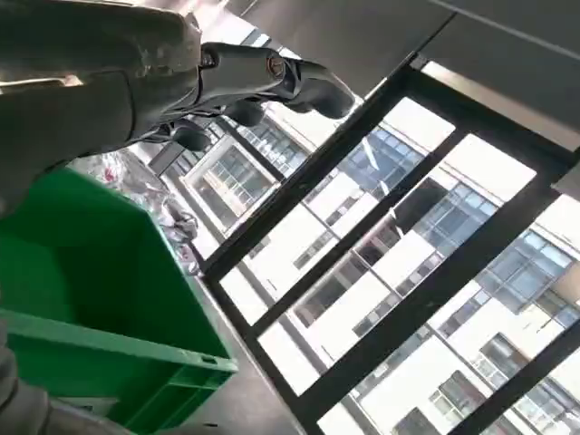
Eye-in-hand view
[INFO] depth reading for the spot at pixel [185, 401]: 33.2cm
[INFO] distance from the spot at pixel [22, 237] to the spot at pixel [101, 241]: 9.5cm
[INFO] the spot at pixel [101, 241] camera distance: 51.2cm
[INFO] the spot at pixel [22, 237] camera distance: 45.4cm
[INFO] the spot at pixel [149, 395] camera depth: 29.5cm
[INFO] the spot at pixel [159, 383] camera depth: 29.3cm
[INFO] 3D distance between the spot at pixel [149, 395] and the spot at pixel [159, 383]: 1.5cm
